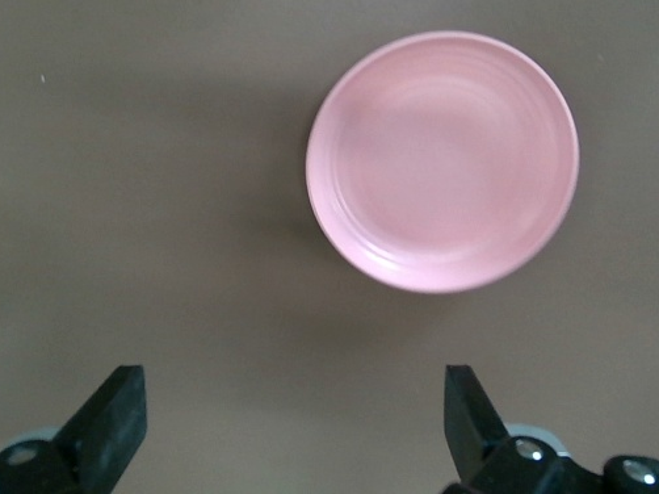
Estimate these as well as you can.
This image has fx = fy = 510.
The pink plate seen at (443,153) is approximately 8 inches in width.
